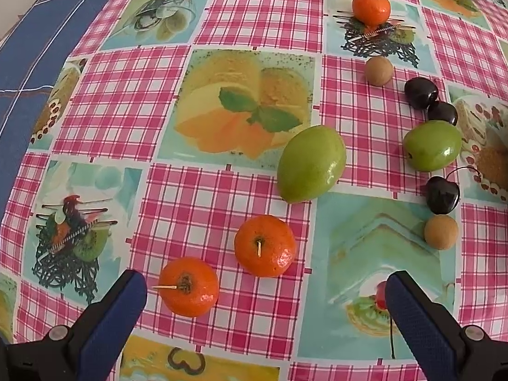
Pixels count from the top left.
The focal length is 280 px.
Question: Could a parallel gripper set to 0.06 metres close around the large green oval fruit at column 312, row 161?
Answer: Yes.

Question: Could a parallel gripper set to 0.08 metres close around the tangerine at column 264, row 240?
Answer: Yes.

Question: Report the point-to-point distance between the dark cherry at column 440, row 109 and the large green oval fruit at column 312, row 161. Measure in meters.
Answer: 0.128 metres.

